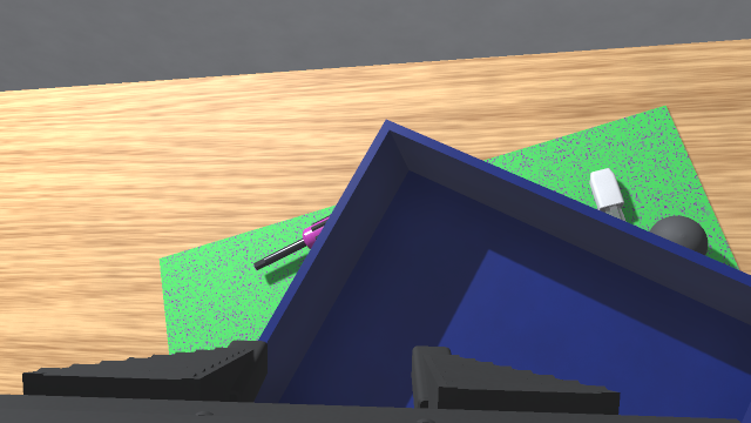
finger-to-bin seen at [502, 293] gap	35.1 centimeters
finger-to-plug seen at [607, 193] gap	37.9 centimeters
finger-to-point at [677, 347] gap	37.3 centimeters
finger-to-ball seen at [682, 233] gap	35.7 centimeters
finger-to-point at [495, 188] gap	32.3 centimeters
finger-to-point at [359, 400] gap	35.1 centimeters
